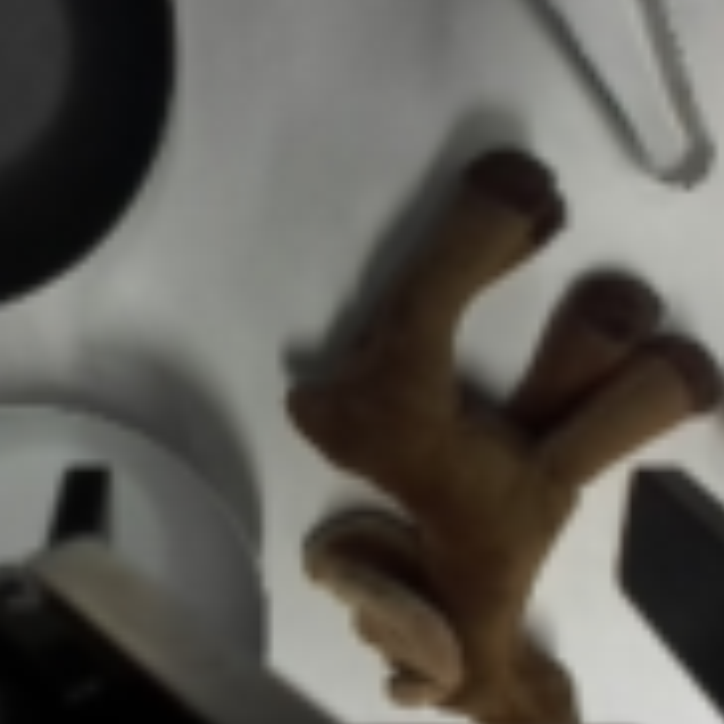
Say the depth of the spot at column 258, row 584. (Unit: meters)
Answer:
Roughly 0.372 meters from the viewpoint.
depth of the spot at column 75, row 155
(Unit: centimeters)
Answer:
Approximately 33.1 centimeters.
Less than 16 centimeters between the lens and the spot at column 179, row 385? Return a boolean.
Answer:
false
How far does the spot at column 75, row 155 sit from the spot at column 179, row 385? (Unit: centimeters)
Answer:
Around 10.1 centimeters.
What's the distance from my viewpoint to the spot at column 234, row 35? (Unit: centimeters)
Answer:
It's roughly 34.5 centimeters from the lens.
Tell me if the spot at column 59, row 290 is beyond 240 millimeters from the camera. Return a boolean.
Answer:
true
